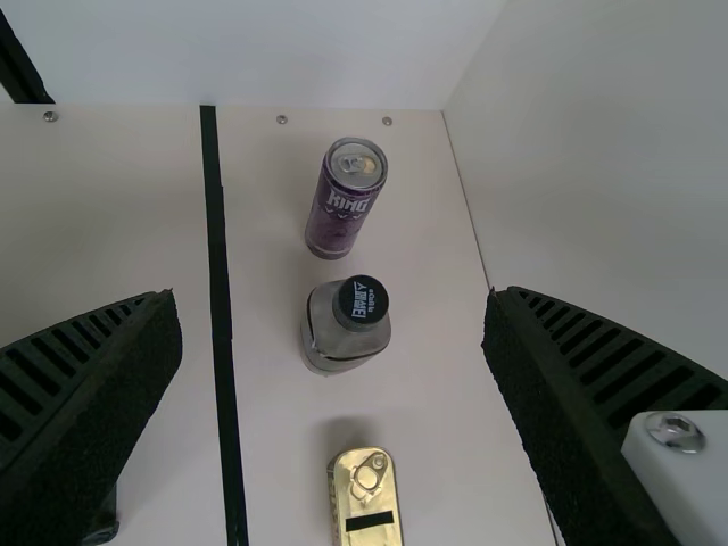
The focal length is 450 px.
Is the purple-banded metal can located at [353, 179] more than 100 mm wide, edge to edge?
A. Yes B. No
B
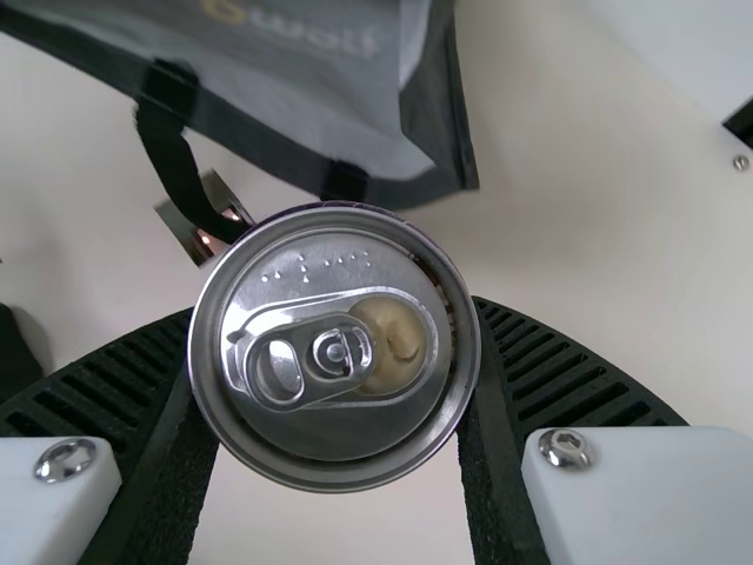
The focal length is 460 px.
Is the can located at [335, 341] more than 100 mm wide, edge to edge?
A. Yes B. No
B
